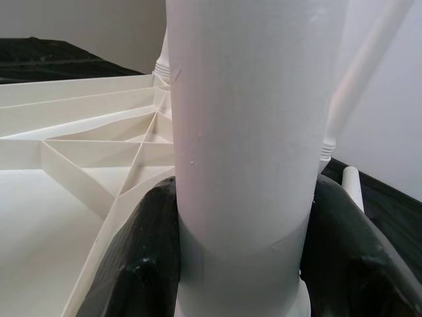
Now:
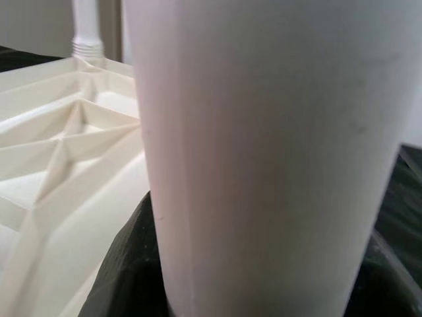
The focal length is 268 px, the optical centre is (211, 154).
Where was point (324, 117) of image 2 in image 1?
out of view
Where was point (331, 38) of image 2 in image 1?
out of view
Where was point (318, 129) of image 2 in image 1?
out of view
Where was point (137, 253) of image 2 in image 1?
on the gripper
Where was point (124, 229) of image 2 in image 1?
on the gripper
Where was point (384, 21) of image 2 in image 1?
out of view
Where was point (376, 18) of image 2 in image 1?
out of view
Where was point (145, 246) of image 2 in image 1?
on the gripper
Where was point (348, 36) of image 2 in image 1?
out of view
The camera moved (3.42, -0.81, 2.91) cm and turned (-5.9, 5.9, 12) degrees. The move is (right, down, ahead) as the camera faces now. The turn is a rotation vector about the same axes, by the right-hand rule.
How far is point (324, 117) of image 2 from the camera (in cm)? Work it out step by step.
In image 1: out of view, so can't triangulate
Depth ≈ 4.7 cm
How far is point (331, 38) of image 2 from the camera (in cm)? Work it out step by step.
In image 1: out of view, so can't triangulate
Depth ≈ 4.3 cm
